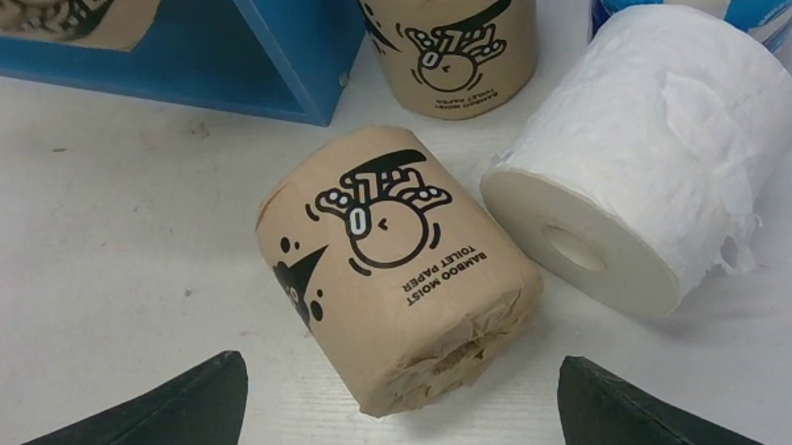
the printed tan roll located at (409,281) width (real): 9.8 cm.
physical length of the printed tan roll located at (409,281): 14.3 cm.
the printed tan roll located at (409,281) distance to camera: 24.2 cm.
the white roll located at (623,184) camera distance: 22.6 cm.
